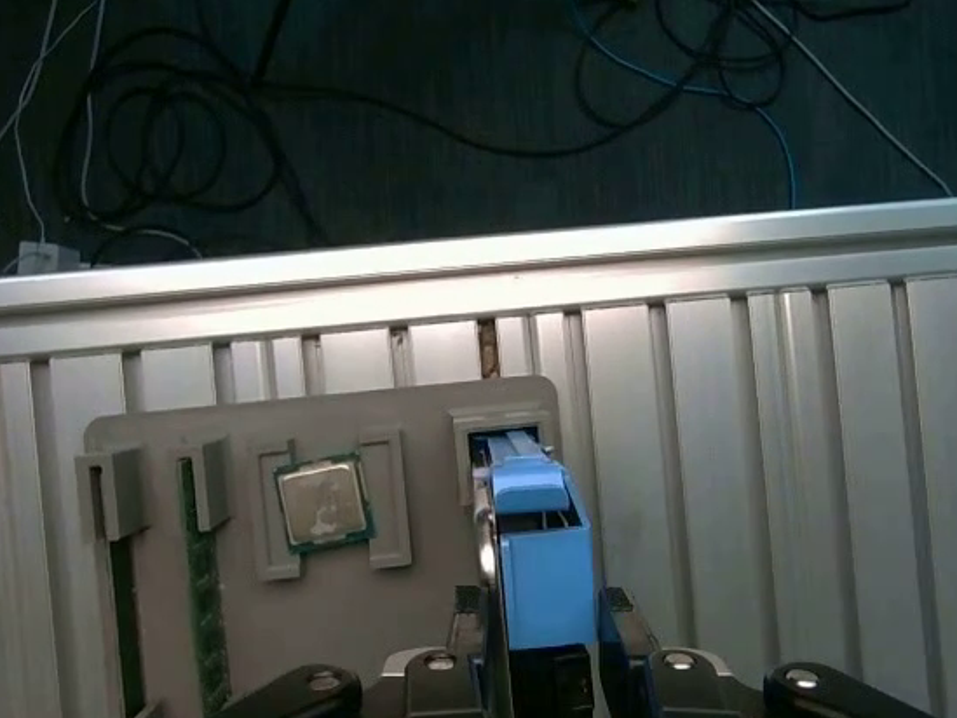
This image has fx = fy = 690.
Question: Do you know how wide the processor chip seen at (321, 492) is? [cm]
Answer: 3.5 cm.

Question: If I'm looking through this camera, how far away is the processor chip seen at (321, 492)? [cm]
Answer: 29.4 cm.

